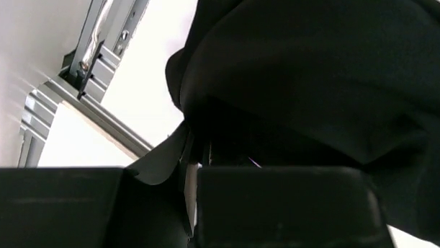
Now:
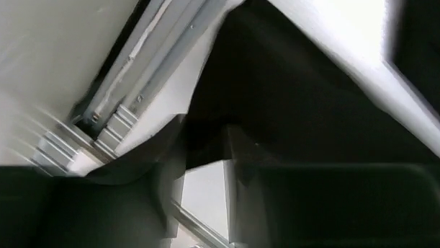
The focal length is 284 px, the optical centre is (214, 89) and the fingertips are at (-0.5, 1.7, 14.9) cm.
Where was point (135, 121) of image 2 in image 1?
[118, 63]
